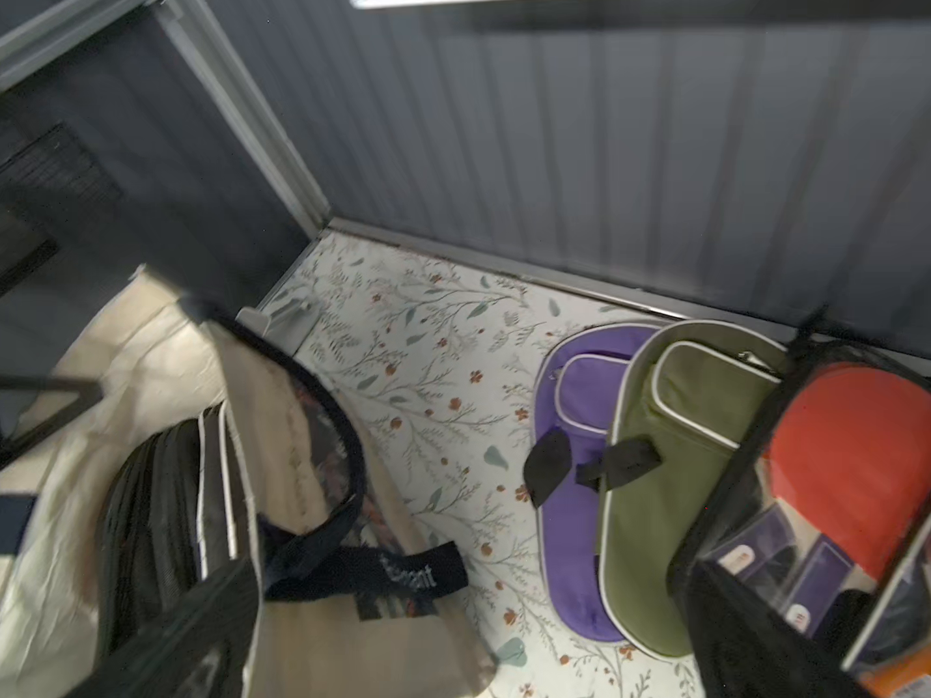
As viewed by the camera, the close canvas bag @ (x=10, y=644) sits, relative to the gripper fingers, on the left.
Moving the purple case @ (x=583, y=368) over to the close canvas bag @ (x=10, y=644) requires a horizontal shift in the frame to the left.
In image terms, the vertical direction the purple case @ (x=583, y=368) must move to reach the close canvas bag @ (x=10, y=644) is down.
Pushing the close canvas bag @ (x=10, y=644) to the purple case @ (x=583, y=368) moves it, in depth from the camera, farther
